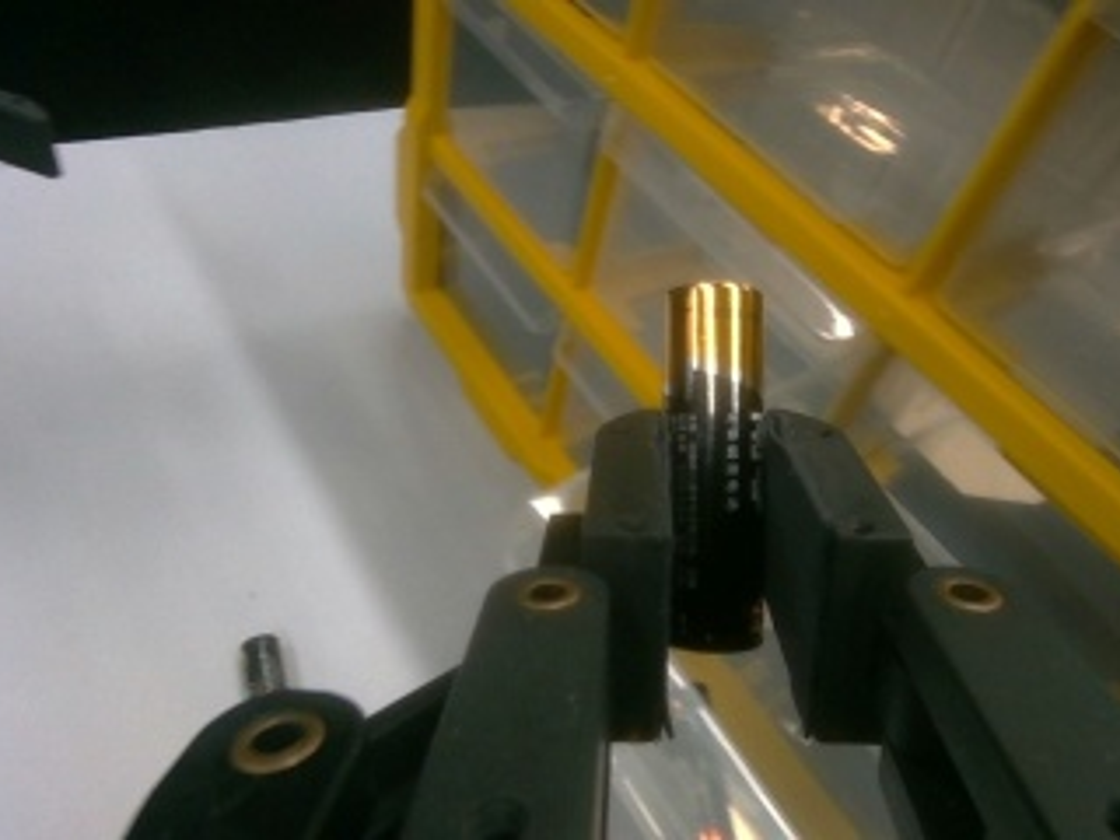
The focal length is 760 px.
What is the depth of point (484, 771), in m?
0.051
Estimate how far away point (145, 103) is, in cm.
49.6
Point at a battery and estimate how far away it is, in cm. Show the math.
Pixel: (712, 355)
Endpoints: (714, 281), (714, 649)
Apparent size = 649 − 281 = 368 px
Physical size ≈ 5.2 cm
Distance from the camera = focal length × physical size / apparent size = 760 × 5.2 / 368 = 10.7 cm
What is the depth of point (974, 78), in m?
0.170
